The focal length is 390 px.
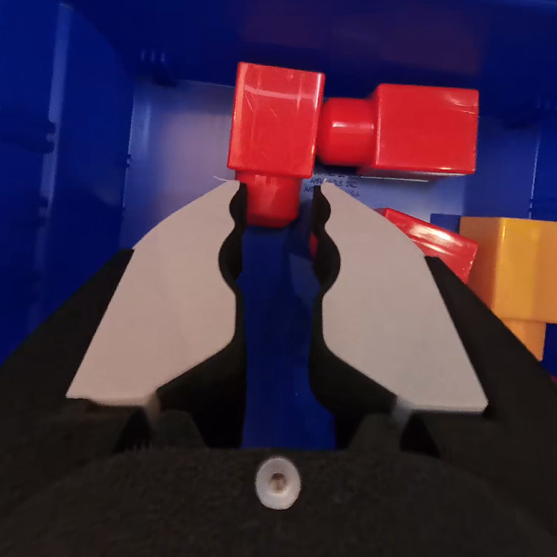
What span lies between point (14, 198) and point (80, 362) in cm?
6.3

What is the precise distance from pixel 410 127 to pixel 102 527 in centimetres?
13.6

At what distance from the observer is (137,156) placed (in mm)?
163

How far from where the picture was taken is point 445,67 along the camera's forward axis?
0.124m

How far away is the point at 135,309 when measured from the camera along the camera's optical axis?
80mm

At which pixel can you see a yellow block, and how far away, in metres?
(521, 269), 0.145 metres

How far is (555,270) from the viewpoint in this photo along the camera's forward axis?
145 millimetres

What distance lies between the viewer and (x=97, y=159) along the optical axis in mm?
139

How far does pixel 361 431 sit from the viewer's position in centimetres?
6.3

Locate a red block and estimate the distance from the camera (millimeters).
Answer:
[273, 124], 133 millimeters

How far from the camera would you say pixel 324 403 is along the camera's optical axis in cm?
8.3

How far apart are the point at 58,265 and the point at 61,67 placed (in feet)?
0.207

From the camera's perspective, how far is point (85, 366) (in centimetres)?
7.1

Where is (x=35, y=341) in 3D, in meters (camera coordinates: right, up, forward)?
(-0.044, -0.010, 0.074)

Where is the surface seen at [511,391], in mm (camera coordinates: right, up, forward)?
(39, -18, 68)
